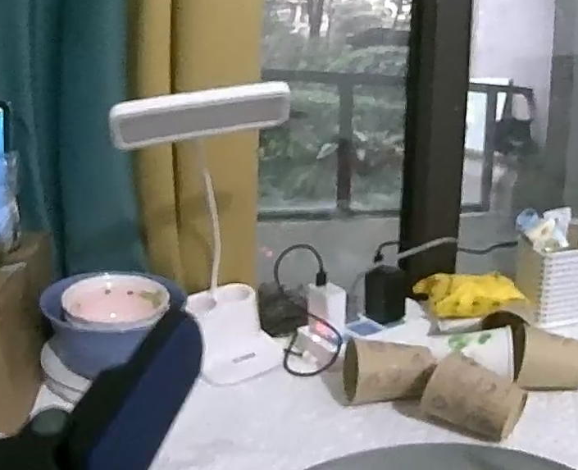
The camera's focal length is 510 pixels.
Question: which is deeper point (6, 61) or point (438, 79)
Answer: Point (438, 79).

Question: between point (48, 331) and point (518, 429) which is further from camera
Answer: Point (48, 331).

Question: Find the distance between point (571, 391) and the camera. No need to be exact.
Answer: 484 millimeters.

